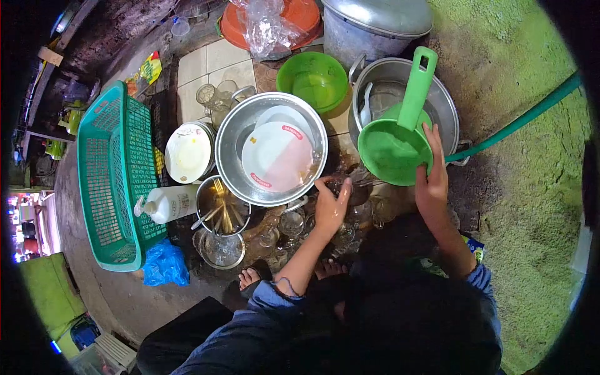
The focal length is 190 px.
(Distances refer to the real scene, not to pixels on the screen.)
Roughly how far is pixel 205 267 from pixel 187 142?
477mm

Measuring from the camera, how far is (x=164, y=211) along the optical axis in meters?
0.419

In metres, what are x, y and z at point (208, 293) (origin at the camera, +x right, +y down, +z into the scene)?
(-0.354, 0.407, 0.564)

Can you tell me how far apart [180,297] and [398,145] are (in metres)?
0.925

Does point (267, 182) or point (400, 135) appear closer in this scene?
point (400, 135)

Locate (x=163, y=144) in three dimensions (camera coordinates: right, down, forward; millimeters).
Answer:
(-517, -144, 560)

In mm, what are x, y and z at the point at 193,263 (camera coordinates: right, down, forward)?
(-437, 317, 625)

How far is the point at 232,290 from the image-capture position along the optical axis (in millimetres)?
584

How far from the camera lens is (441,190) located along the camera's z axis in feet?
0.825

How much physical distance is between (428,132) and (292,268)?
1.156 feet

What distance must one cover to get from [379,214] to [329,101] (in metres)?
0.415

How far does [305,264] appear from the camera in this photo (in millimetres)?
364

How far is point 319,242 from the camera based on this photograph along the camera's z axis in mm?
387

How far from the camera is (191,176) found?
560 millimetres

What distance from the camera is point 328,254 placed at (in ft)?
1.962

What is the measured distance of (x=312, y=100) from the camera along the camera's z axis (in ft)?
2.094

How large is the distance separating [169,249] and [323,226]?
56.7 cm

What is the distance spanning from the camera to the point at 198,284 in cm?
57.2

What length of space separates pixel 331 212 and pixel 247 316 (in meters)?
0.277
